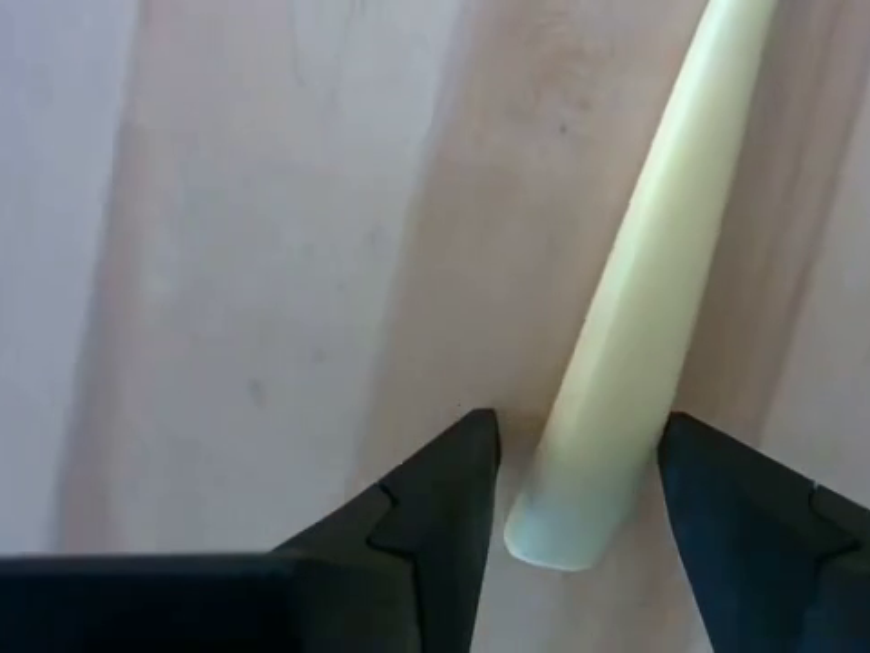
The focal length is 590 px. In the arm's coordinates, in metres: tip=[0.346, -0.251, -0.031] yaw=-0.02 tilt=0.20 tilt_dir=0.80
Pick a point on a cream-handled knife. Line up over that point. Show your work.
Cream-handled knife: pixel (649, 292)
Going straight down, the gripper lands at: (577, 434)
Offset right in the picture ~ 0.010 m
Offset up in the picture ~ 0.027 m
Picture right, in the arm's axes = (cos(yaw), sin(yaw)) = (cos(-0.02), sin(-0.02)) = (1.000, -0.020)
Picture up, in the arm's axes = (-sin(yaw), cos(yaw)) = (0.020, 1.000)
Move = offset right * picture right + offset up * picture up = 0.010 * (1.000, -0.020) + 0.027 * (0.020, 1.000) = (0.011, 0.027) m
New position = tip + move = (0.346, -0.251) + (0.011, 0.027) = (0.357, -0.224) m
Length of the move = sqrt(0.011**2 + 0.027**2) = 0.029 m
Lined up already (within 0.02 m)? 0.029 >= 0.02, so no
